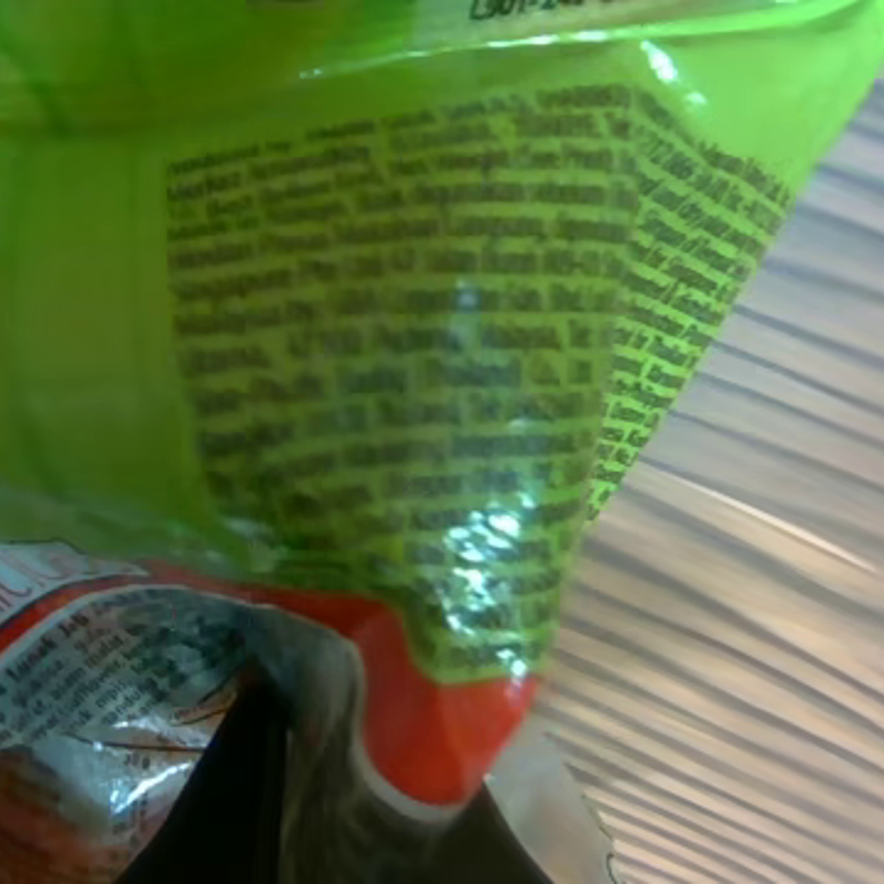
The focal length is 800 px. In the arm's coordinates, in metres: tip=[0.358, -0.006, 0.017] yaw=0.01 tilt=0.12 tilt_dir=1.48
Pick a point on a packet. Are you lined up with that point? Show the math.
Packet: at (124, 332)
Spot straight below the gripper: (319, 611)
Offset right in the picture: about -0.023 m
Offset up in the picture: about 0.045 m
Picture right, in the arm's axes = (cos(yaw), sin(yaw)) = (cos(0.01), sin(0.01)) = (1.000, 0.010)
Picture up, in the arm's axes = (-sin(yaw), cos(yaw)) = (-0.010, 1.000)
Move = offset right * picture right + offset up * picture up = -0.023 * (1.000, 0.010) + 0.045 * (-0.010, 1.000) = (-0.023, 0.045) m
New position = tip + move = (0.358, -0.006) + (-0.023, 0.045) = (0.335, 0.039) m
Length of the move = sqrt((-0.023)^2 + 0.045^2) = 0.051 m
Lined up (within 0.02 m)? 0.051 >= 0.02, so no
